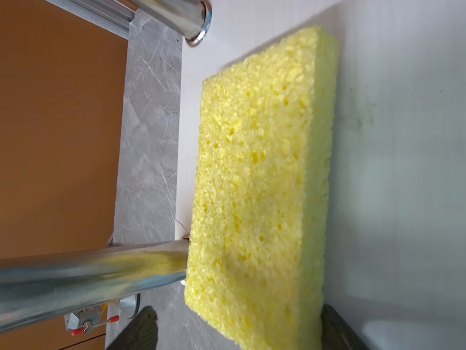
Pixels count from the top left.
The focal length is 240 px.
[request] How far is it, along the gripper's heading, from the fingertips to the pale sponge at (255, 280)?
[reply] 1.2 cm
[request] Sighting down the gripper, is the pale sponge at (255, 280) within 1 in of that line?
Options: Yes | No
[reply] Yes
